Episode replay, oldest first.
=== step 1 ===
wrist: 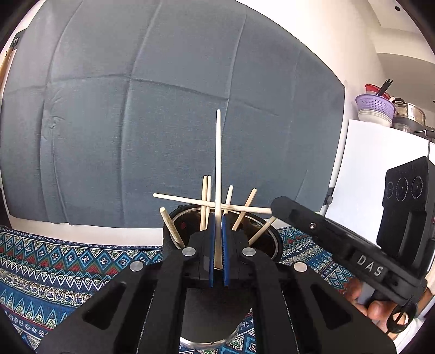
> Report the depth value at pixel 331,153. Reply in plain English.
From the lens, pixel 331,153 is about 592 millimetres away.
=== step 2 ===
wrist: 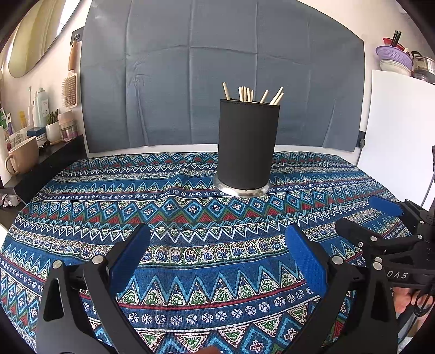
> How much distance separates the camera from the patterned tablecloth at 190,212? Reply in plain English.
From the viewpoint of this photo, the patterned tablecloth at 190,212 is 256 millimetres away.
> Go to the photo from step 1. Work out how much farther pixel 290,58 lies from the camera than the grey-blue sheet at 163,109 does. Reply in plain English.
The extra depth of pixel 290,58 over the grey-blue sheet at 163,109 is 80 millimetres.
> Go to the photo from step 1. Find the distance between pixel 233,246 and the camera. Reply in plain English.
Looking through the camera, pixel 233,246 is about 83 millimetres away.
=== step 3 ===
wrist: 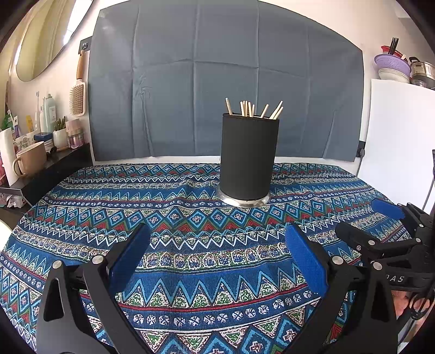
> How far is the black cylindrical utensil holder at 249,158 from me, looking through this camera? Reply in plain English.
The distance from the camera to the black cylindrical utensil holder at 249,158 is 282 millimetres.
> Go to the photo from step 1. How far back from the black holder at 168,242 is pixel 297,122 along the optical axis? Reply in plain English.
Depth-wise, pixel 297,122 exceeds the black holder at 168,242 by 327 millimetres.
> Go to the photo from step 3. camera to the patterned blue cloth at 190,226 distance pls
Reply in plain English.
The patterned blue cloth at 190,226 has a depth from the camera of 257 millimetres.
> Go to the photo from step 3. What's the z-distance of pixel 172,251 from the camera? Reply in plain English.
The range from the camera to pixel 172,251 is 203 millimetres.
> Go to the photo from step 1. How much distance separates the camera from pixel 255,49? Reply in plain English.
Pixel 255,49 is at a depth of 318 millimetres.
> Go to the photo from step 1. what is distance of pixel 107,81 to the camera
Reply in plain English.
Along the camera's viewing axis, pixel 107,81 is 220 millimetres out.
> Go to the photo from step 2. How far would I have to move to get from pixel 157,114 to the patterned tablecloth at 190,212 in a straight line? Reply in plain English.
A straight line from pixel 157,114 to the patterned tablecloth at 190,212 would be 352 millimetres long.
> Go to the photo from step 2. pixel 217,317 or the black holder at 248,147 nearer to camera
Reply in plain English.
Of pixel 217,317 and the black holder at 248,147, the one in front from the camera's view is pixel 217,317.
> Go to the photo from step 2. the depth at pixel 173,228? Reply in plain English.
From the lens, pixel 173,228 is about 220 millimetres away.
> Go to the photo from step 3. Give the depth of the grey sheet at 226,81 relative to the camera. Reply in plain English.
Measured from the camera, the grey sheet at 226,81 is 457 millimetres away.
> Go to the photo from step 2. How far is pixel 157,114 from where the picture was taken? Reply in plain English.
From where the picture was taken, pixel 157,114 is about 464 millimetres away.
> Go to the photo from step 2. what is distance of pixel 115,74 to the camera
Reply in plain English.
The photo places pixel 115,74 at a depth of 375 millimetres.
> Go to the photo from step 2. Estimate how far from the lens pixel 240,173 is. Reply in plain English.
The range from the camera to pixel 240,173 is 288 millimetres.
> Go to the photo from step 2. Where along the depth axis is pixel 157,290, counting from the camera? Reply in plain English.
The photo places pixel 157,290 at a depth of 138 millimetres.
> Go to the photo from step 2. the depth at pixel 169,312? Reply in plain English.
In camera coordinates, pixel 169,312 has a depth of 118 millimetres.
